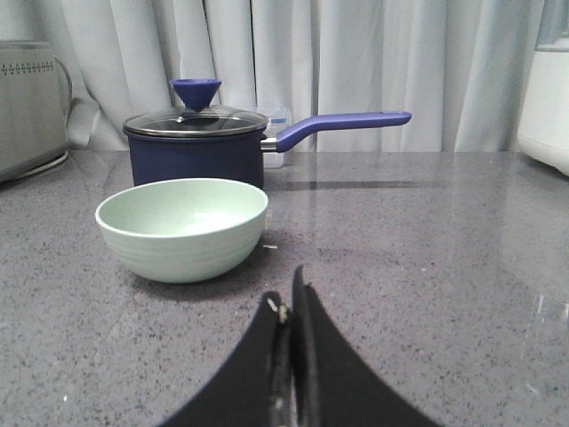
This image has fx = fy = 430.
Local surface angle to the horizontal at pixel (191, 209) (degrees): 71
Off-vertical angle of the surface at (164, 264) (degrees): 22
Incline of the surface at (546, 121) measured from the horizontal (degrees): 84
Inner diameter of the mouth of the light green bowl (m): 0.131
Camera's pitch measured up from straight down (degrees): 70
